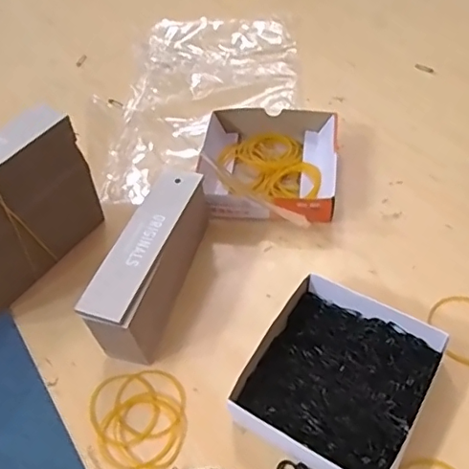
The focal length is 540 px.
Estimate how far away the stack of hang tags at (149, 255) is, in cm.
37.0
